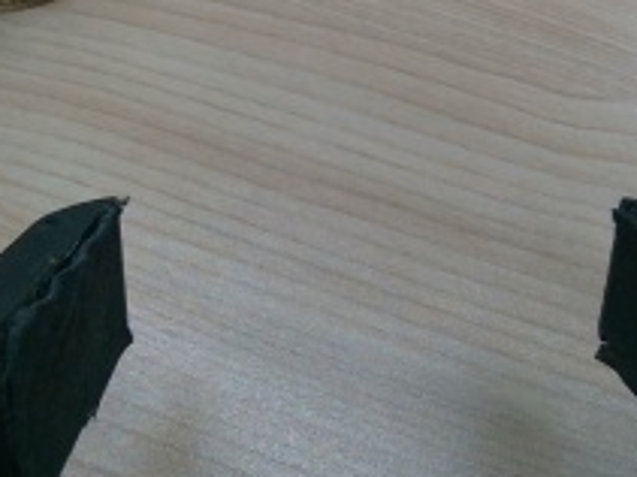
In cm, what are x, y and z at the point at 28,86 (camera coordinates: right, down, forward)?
(-7.3, -3.8, 16.1)

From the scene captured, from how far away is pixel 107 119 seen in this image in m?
0.156

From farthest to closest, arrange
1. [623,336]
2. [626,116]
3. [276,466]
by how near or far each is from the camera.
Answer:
[626,116], [276,466], [623,336]

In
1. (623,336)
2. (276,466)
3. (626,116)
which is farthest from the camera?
(626,116)

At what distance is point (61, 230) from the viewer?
3.23 inches

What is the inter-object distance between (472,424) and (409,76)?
0.087 m

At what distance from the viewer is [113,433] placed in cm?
12.0

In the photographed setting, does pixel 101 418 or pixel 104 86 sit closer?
pixel 101 418

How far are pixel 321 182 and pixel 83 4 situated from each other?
8.9 cm

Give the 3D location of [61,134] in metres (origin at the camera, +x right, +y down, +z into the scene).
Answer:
(-0.061, -0.025, 0.154)

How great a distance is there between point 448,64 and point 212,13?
0.214ft

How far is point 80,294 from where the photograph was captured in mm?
78

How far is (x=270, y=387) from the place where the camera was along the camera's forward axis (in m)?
0.125

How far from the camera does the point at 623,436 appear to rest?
0.123 meters

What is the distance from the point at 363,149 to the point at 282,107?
0.023 metres

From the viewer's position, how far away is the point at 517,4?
0.593 feet

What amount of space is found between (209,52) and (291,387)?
0.298 ft

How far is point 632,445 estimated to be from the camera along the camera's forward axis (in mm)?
122

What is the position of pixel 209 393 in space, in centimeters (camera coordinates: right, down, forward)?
(-2.0, 2.9, 12.4)

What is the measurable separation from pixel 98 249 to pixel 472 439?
7.6 cm

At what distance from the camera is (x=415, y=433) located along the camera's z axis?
0.122m

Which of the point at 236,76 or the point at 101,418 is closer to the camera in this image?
the point at 101,418

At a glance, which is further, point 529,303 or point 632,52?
point 632,52
